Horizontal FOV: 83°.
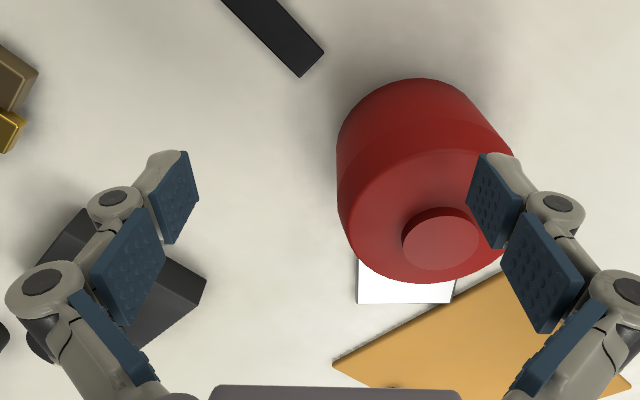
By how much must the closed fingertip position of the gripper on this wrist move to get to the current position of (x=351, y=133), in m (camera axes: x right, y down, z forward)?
(0.014, -0.030, 0.072)

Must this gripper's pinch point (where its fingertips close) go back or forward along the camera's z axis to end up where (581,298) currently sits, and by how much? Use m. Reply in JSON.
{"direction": "back", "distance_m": 0.052}

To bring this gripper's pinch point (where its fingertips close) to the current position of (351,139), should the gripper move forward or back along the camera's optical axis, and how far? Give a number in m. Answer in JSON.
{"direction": "forward", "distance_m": 0.067}

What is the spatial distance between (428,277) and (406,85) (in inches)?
4.43

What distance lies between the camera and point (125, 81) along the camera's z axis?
22.8 centimetres

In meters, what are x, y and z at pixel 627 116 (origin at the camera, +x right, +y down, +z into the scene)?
(0.198, -0.054, 0.233)

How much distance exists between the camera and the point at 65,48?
0.22 metres

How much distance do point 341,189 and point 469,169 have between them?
0.07 metres

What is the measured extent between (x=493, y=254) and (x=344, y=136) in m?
0.11

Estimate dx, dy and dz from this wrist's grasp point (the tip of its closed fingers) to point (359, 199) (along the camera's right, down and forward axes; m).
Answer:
(0.015, 0.009, 0.036)

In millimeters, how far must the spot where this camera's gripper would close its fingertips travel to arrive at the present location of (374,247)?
67

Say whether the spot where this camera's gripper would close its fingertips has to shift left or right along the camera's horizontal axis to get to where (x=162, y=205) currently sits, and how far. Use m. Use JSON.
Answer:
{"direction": "left", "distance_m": 0.055}

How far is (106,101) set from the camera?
236 mm

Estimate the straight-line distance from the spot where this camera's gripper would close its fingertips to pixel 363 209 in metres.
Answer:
0.04

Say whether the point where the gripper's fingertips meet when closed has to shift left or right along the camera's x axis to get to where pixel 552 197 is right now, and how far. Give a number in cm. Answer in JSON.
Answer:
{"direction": "right", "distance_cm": 6.4}

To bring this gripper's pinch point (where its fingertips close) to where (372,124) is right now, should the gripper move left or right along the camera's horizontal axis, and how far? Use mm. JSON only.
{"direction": "right", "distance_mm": 24}

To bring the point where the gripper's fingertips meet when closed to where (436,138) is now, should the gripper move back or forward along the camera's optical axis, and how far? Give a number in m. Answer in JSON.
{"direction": "forward", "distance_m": 0.025}

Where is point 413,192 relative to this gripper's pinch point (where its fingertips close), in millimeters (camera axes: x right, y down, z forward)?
(39, 6, 29)

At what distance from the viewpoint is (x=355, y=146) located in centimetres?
19.4

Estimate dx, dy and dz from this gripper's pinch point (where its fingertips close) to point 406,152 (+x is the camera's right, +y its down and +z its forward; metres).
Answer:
(0.035, -0.012, 0.025)
